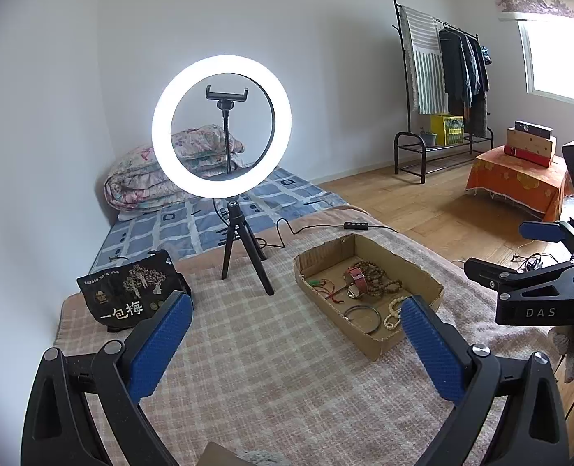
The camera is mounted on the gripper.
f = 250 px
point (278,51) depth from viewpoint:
1.465 m
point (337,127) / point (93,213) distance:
1.813 m
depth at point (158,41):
1.129 m
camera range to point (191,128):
1.357 m
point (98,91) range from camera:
1.073 m
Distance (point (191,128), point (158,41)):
0.701 m
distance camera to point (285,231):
0.746 m
